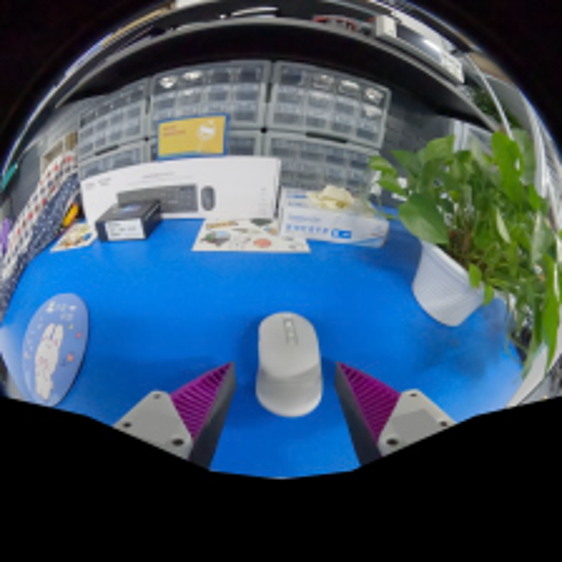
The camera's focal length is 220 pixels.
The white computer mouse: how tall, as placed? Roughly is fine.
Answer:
34 mm.
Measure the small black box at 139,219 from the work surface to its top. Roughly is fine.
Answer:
54 mm.
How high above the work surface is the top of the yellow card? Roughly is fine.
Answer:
218 mm.
